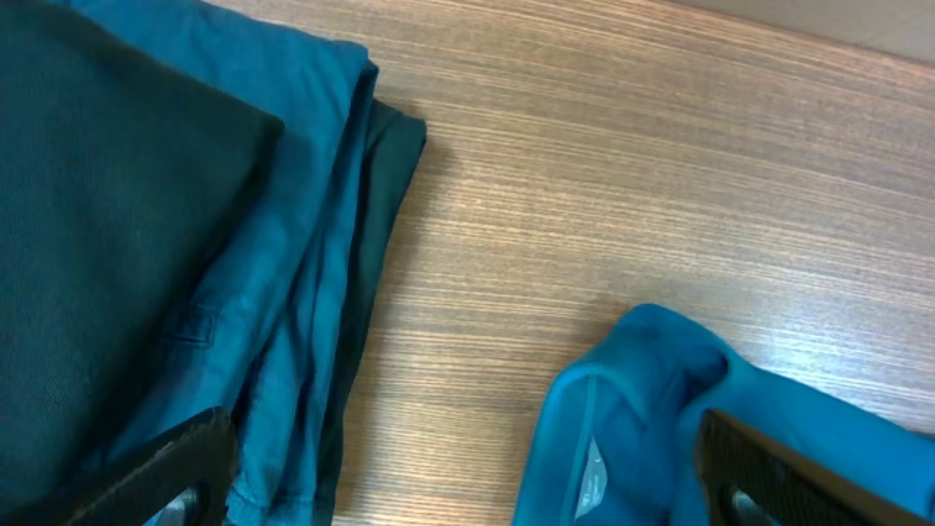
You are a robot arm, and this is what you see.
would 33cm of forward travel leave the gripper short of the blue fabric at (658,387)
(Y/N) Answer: N
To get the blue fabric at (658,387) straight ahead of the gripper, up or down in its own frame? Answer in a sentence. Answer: In the end effector's frame, the vertical direction toward the blue fabric at (658,387) is down.
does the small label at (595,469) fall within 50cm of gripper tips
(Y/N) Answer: Y
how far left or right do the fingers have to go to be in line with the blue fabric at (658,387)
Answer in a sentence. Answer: To be in line with the blue fabric at (658,387), the fingertips should slide 10.7cm to the right.
